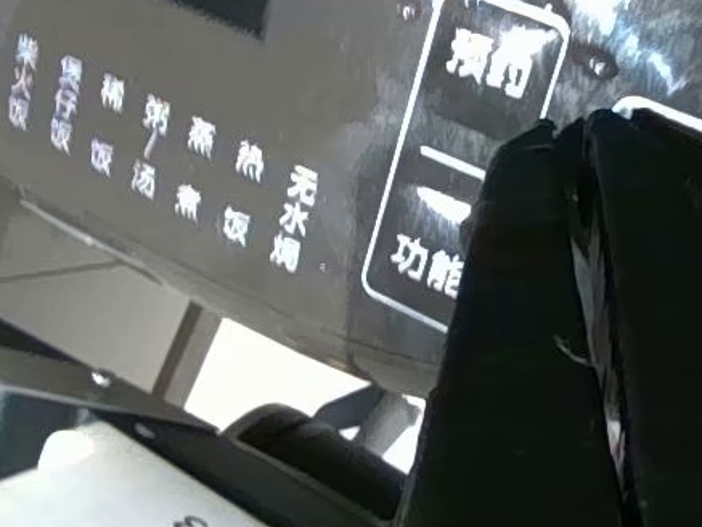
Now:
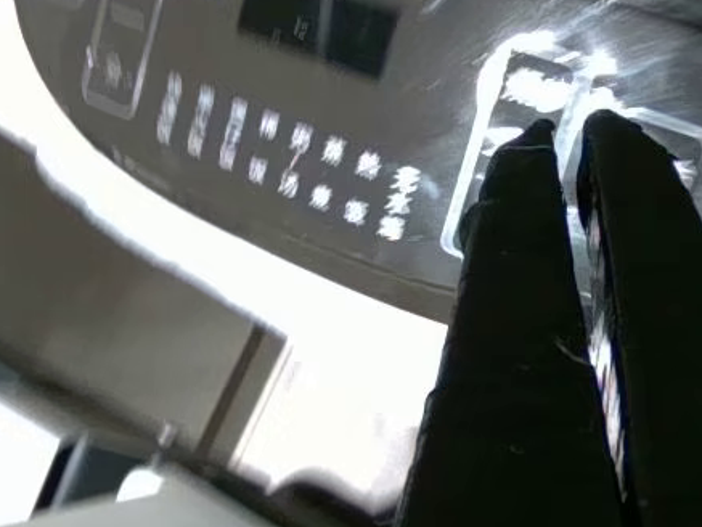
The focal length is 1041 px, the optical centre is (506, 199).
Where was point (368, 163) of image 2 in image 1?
[250, 157]
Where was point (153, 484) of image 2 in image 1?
[79, 449]
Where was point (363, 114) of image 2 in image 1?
[241, 84]
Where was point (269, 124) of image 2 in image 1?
[112, 91]
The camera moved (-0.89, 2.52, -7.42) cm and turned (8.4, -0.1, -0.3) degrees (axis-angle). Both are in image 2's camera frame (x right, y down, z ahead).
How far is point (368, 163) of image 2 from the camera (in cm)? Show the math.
In image 1: (250, 157)
Lens distortion: small
Without the rotation = (250, 157) rotated by (-8.4, 0.1, 0.3) degrees = (251, 309)
Shift in y = 309 − 163 = 146 px
Pixels from centre = 309 − 199 = 110 px
Depth = (focal length × move down − pixels from centre × move ahead) / shift = (1041 × 2.52 − 110 × (-7.42)) / 146 = (2623.32 − (-816.2)) / 146 = 3439.52 / 146 = 23.6 cm
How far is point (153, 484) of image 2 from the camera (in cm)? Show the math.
In image 1: (79, 449)
Lens distortion: small
Without the rotation = (79, 449) rotated by (-8.4, 0.1, 0.3) degrees = (59, 615)
Shift in y = 615 − 484 = 131 px
Pixels from centre = 615 − 199 = 416 px
Depth = (focal length × move down − pixels from centre × move ahead) / shift = (1041 × 2.52 − 416 × (-7.42)) / 131 = (2623.32 − (-3086.72)) / 131 = 5710.04 / 131 = 43.6 cm
